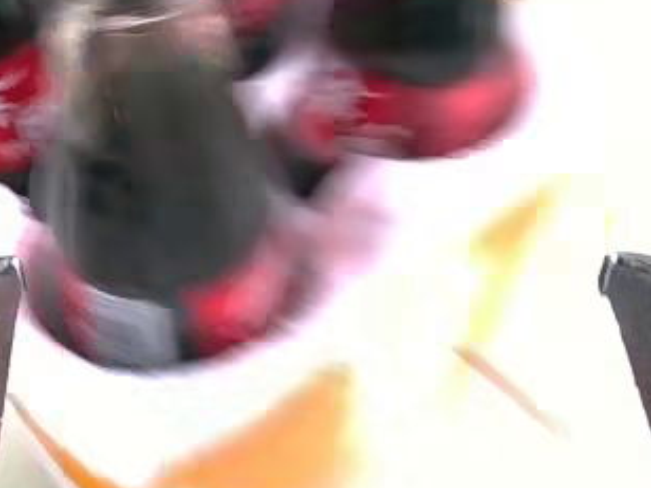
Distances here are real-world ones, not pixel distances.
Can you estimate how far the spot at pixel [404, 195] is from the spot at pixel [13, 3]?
3.3 inches
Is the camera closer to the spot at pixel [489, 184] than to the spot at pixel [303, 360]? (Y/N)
N
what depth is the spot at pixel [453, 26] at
6.3 inches
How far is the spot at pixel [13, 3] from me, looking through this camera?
5.8 inches
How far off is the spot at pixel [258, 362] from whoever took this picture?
5.6 inches
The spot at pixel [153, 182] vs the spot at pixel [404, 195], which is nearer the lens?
The spot at pixel [153, 182]
